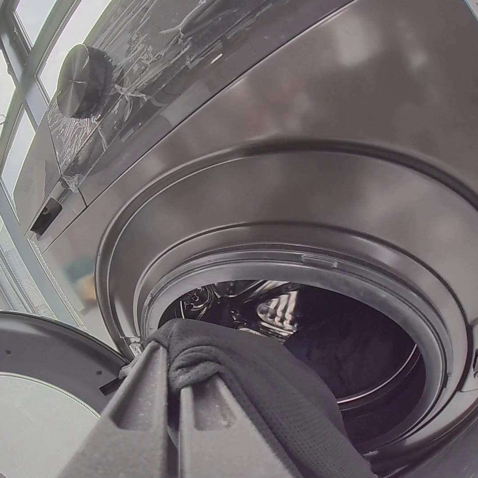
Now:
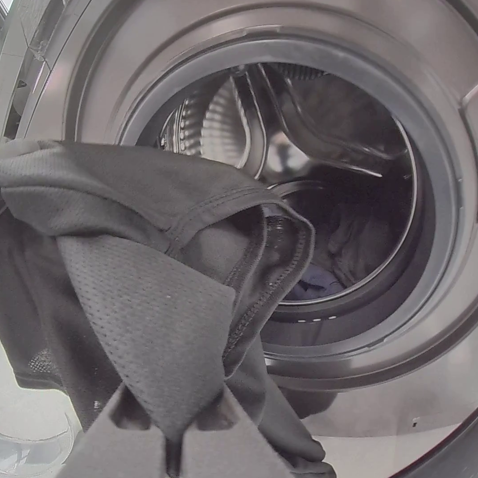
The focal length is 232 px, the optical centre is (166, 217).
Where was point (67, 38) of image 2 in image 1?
[107, 186]
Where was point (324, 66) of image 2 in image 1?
[365, 301]
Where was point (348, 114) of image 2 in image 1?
hidden
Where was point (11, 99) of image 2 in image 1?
[41, 209]
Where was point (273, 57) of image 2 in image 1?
[321, 286]
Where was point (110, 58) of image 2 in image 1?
[155, 223]
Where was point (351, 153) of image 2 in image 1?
hidden
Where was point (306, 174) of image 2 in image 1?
hidden
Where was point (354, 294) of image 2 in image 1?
[352, 404]
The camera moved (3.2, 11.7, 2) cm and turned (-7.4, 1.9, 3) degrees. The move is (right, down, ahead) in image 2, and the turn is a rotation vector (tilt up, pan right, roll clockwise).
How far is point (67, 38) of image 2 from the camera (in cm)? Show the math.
Match in image 1: (107, 186)
Lens distortion: too large to triangulate
Depth ≈ 17.1 cm
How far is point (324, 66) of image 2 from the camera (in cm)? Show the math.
Match in image 1: (365, 301)
Lens distortion: too large to triangulate
Depth ≈ 10.2 cm
